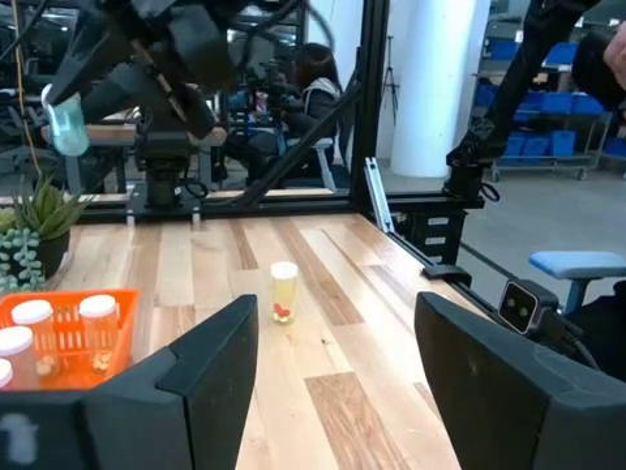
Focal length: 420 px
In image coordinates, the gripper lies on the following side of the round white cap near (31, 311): right.
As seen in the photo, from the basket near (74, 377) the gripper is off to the right.
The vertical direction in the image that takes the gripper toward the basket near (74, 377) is down.
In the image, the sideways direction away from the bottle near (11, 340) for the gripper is right.
